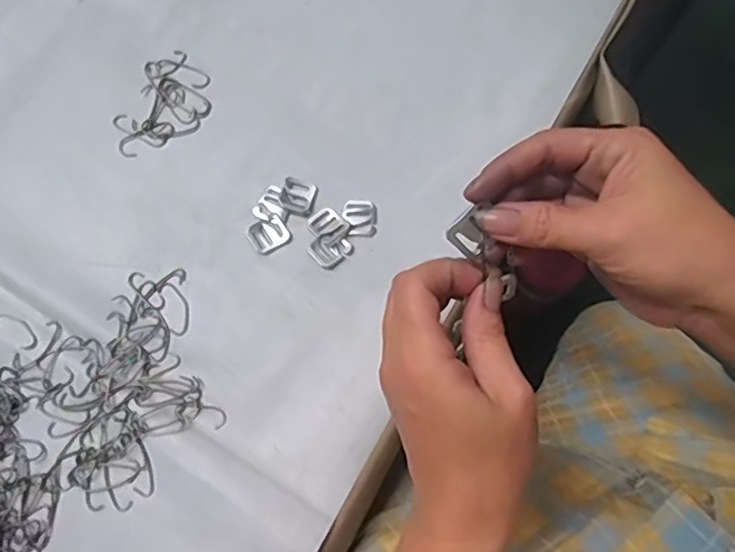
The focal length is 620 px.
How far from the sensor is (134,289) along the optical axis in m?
0.41

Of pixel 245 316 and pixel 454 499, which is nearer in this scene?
pixel 454 499

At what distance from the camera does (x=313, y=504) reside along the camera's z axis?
1.237ft

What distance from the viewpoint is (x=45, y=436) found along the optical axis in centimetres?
38.9

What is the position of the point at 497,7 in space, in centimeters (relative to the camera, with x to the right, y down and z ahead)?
(9.8, -20.3, 46.9)

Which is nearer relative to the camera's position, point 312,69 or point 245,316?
point 245,316

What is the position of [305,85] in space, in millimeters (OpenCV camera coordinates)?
(-47, -143, 460)

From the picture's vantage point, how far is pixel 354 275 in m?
0.42

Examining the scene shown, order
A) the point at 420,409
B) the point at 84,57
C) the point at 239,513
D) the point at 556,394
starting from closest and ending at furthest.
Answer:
the point at 420,409 → the point at 239,513 → the point at 84,57 → the point at 556,394

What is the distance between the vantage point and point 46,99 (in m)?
0.45

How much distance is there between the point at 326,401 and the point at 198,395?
0.268 feet

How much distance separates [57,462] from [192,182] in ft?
0.66

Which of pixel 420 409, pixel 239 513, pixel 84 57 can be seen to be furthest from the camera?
pixel 84 57

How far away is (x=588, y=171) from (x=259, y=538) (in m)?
0.27

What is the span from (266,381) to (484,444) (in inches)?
6.85

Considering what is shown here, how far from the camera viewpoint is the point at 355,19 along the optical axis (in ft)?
1.54

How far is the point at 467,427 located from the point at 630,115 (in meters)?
0.31

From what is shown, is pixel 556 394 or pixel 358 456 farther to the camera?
pixel 556 394

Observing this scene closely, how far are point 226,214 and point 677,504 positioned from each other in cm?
30.8

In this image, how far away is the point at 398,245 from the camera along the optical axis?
0.42 m

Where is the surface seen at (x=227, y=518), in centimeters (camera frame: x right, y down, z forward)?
(-8.4, 14.5, 37.6)

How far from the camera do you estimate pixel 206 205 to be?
42.9 cm

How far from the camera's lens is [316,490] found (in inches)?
14.94
